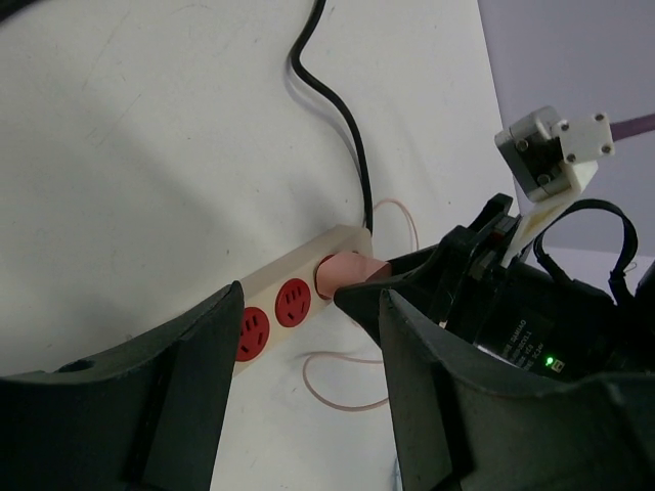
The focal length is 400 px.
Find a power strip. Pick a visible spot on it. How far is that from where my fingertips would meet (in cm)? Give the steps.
Where the fingertips would meet: at (310, 295), depth ≈ 14.9 cm
Power strip: at (280, 296), depth ≈ 28.5 cm
Ahead = object depth - fingertip depth = 28.5 - 14.9 = 13.6 cm
Right of the fingertips ≈ -2.6 cm
Down from the fingertips ≈ 1.6 cm
Total distance = sqrt(ahead^2 + right^2 + down^2) = sqrt(13.6^2 + (-2.6)^2 + 1.6^2) = 13.9 cm
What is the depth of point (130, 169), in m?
0.222
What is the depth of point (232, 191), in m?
0.278
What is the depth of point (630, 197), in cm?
74.6
